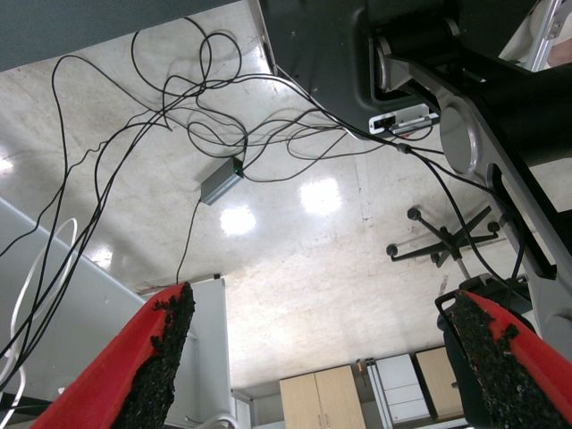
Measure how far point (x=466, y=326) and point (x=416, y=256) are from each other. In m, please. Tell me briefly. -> Approximately 2.13 m.
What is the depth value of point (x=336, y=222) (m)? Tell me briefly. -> Roughly 1.84 m.
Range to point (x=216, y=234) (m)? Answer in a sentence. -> It's 1.77 m away.
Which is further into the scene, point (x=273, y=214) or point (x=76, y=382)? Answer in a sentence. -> Point (x=273, y=214) is more distant.
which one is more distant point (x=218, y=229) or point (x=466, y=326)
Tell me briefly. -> Farther: point (x=218, y=229)
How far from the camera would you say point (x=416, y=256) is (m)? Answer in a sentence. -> I'd estimate 2.09 m.
